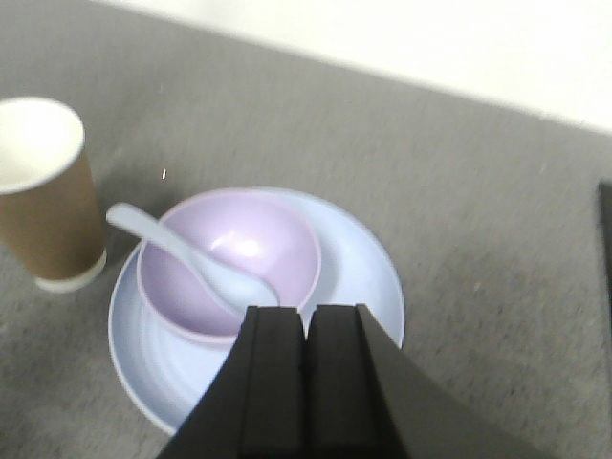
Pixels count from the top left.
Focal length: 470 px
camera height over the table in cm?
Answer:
The camera is at 34.8cm.
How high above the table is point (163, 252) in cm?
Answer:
It's 4.5cm up.
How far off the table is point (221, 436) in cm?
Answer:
Its height is 27.3cm.
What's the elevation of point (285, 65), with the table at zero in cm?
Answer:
Its height is 0.0cm.
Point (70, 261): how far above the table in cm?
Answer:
It's 3.4cm up.
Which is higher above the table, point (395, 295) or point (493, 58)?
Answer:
It's point (493, 58).
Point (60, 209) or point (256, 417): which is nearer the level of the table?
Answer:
Point (60, 209) is lower.
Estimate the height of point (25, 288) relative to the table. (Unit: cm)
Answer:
Its height is 0.0cm.
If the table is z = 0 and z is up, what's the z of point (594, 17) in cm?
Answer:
Its height is 13.0cm.
